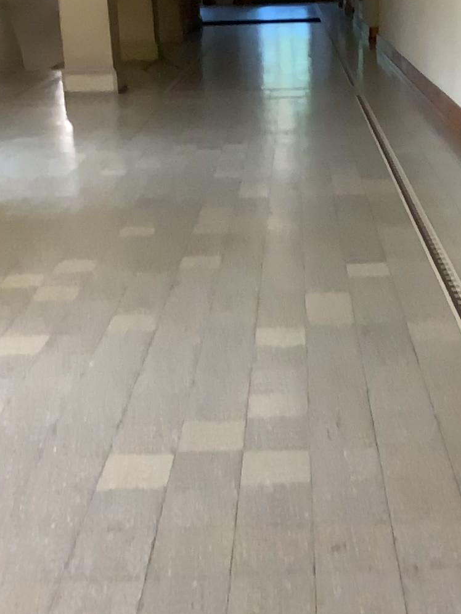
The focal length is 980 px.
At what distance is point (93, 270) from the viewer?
15.2 ft

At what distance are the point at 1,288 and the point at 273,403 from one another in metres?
1.72

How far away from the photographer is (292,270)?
450cm

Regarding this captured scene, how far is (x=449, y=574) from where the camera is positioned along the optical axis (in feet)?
7.64

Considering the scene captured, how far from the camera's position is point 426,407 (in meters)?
3.16

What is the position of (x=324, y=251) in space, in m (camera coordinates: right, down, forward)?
(0.46, -0.27, 4.72)

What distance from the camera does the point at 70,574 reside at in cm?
243

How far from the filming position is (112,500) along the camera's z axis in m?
2.74

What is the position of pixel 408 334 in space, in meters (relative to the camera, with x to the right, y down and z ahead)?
(0.68, 0.11, 3.74)

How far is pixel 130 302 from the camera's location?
166 inches

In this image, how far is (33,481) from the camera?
2861mm

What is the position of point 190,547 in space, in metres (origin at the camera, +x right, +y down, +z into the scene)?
(-0.10, 0.59, 2.51)

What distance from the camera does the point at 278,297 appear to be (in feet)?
13.7
